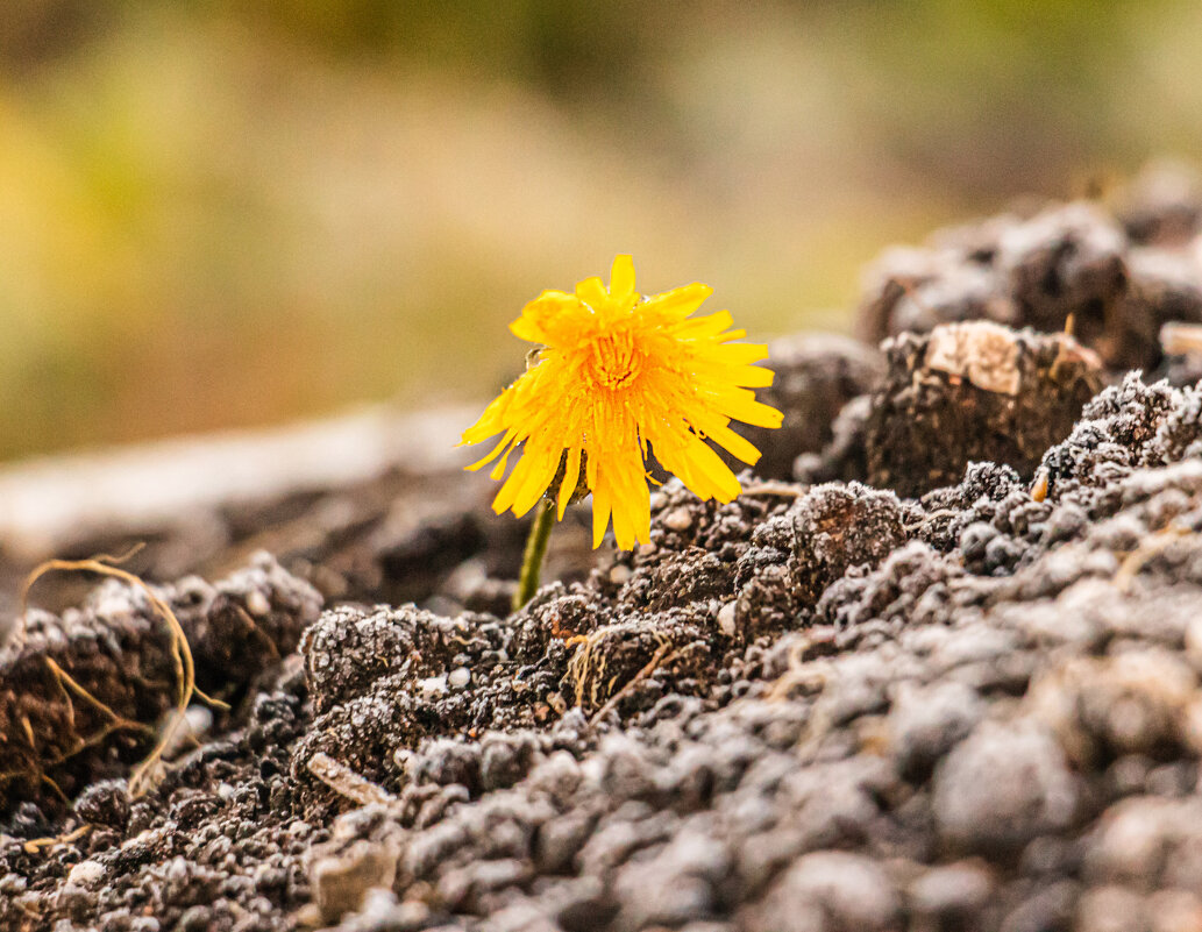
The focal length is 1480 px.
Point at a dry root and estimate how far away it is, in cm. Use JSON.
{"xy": [76, 689], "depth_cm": 15.8}
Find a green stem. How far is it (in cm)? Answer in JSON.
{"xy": [534, 554], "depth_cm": 15.6}
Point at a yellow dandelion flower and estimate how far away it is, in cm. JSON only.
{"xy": [624, 402], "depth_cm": 13.9}
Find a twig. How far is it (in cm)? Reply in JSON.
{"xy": [633, 682], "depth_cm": 12.5}
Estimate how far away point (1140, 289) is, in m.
0.184
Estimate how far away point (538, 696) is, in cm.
13.1
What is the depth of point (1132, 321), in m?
0.180
